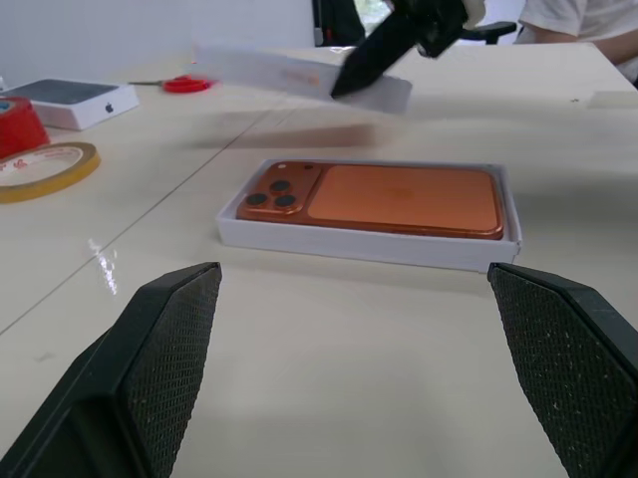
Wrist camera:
**Let me know the depth of the spot at pixel <178, 228>.**
Around 0.277 m

**From this vantage point, how far off is the white box near <369, 247>?**
Around 0.223 m

**How far do you reckon the white box near <369, 247> is from the spot at pixel <178, 228>?**
Around 0.138 m

**depth of the spot at pixel <568, 384>**
Around 0.071 m

**What's the depth of the spot at pixel <264, 84> in this frame?**
Around 0.318 m

**Which lies at a shorter distance from the camera: the spot at pixel <380, 43> or the spot at pixel <586, 456>?**
The spot at pixel <586, 456>

**I want to know how far the spot at pixel <380, 43> is from the spot at pixel <586, 456>.**
Around 0.287 m

